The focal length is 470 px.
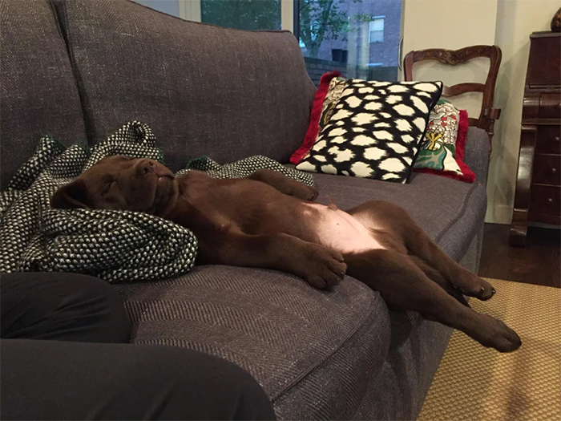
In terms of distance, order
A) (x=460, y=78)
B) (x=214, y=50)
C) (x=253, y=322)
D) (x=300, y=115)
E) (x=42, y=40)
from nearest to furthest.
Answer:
(x=253, y=322) < (x=42, y=40) < (x=214, y=50) < (x=300, y=115) < (x=460, y=78)

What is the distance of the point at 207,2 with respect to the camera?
4684 mm

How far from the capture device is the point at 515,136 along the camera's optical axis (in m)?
3.22

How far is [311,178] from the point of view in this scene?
1656mm

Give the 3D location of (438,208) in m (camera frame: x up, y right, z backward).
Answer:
(0.01, 0.53, -1.60)

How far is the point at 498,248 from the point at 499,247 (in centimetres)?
3

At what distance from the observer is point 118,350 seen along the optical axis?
0.58m

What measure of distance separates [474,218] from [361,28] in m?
2.63

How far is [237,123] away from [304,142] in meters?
0.51

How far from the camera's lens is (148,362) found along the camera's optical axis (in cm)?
54

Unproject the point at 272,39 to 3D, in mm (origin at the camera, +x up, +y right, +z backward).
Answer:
(799, -39, -2215)

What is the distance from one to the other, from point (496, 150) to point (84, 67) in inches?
111

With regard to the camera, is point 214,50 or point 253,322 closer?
point 253,322

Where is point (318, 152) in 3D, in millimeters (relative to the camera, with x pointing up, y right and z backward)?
(246, 162, -2018)

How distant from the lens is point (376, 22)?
149 inches

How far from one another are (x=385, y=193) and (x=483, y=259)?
4.24 feet

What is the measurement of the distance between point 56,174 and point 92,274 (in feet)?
1.23

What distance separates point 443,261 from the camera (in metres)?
1.21

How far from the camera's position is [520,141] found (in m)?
2.75

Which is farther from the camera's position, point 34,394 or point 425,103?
point 425,103

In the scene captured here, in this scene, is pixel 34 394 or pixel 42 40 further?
pixel 42 40

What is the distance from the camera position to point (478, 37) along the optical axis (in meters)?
3.08

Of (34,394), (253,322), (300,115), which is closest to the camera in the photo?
(34,394)
